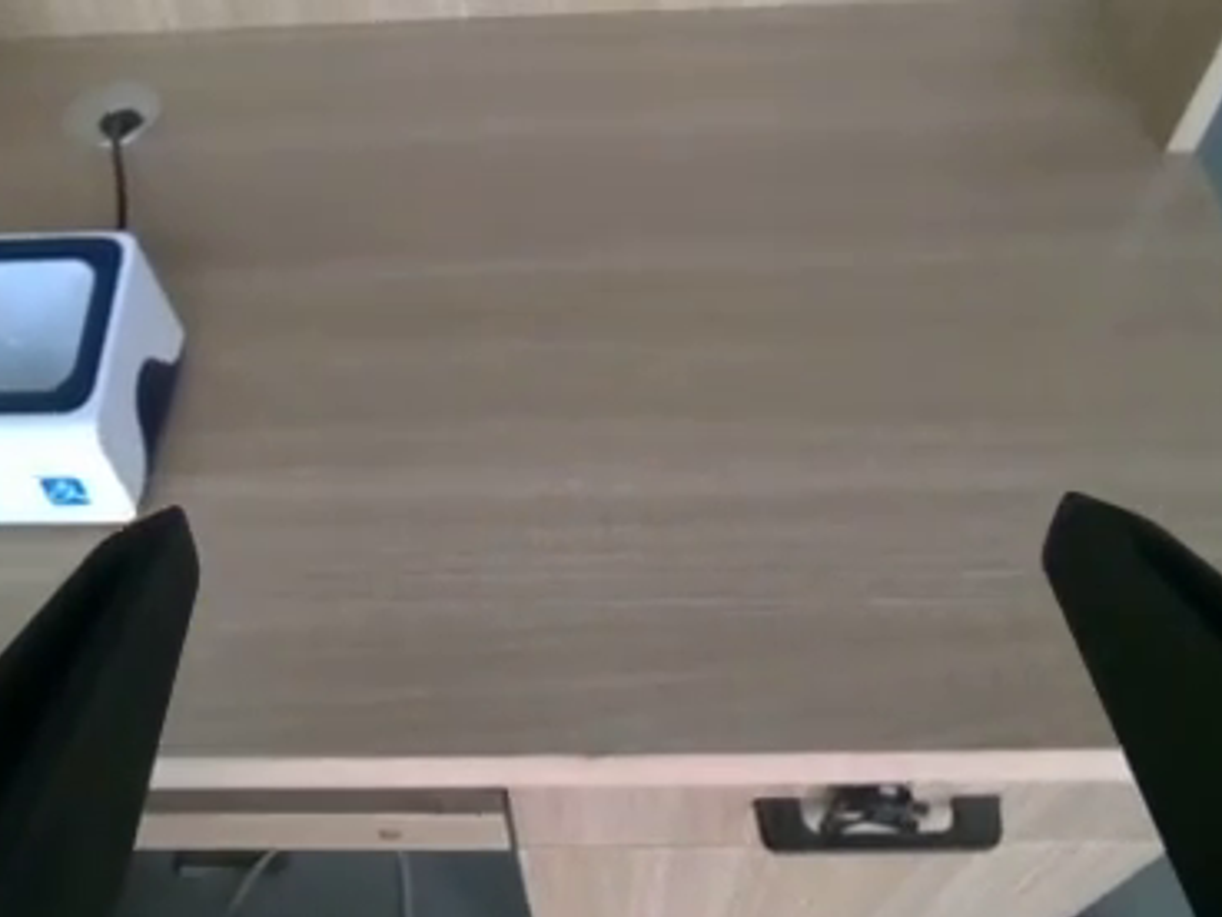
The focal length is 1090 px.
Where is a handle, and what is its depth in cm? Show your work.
Location: (871, 818)
Edges: (758, 818), (1001, 818)
Span in pixels = 1001 - 758 = 243 px
True span ≈ 10.8 cm
Distance from the camera = focal length * true span / span in pixels = 1090 * 10.8 / 243 = 48.4 cm
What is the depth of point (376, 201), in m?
0.572
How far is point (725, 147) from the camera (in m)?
0.585
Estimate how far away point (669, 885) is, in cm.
60.8
